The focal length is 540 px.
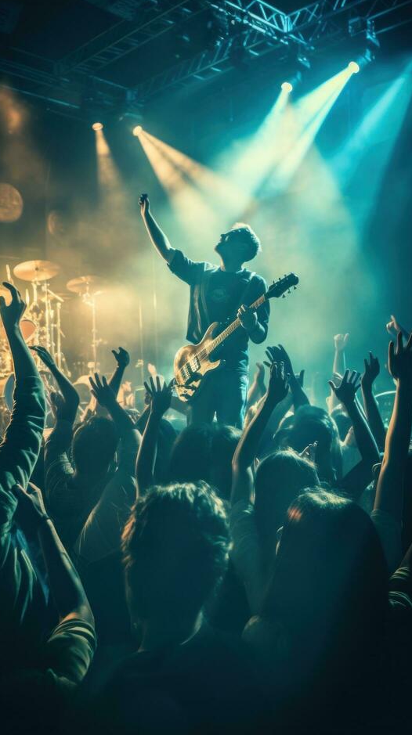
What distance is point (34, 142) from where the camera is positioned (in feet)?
37.5

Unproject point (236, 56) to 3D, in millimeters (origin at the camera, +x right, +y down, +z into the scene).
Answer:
(441, -4433, 7703)

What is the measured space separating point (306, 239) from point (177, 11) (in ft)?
13.9

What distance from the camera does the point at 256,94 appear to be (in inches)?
355

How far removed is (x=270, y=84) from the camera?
27.6 feet

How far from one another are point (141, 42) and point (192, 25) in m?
0.96

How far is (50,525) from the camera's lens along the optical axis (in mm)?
1540

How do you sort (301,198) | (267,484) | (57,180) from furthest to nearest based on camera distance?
(57,180) → (301,198) → (267,484)

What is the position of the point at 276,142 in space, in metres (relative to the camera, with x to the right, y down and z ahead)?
(1.24, -3.99, 9.55)

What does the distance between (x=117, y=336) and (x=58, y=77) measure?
530cm

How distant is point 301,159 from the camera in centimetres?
954

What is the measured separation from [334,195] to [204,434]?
26.6ft

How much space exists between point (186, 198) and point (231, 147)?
1515 millimetres

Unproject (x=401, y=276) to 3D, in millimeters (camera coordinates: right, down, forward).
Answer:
(3227, -1501, 8942)

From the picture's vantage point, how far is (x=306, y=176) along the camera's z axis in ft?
31.7

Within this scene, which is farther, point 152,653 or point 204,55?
point 204,55

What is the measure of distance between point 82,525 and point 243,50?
7547 millimetres

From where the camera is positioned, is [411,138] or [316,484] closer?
[316,484]

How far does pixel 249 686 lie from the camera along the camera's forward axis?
1061mm

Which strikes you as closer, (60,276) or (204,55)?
(204,55)

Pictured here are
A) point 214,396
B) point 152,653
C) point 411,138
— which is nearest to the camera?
point 152,653

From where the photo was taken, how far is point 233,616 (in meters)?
1.72

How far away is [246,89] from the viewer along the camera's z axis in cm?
909
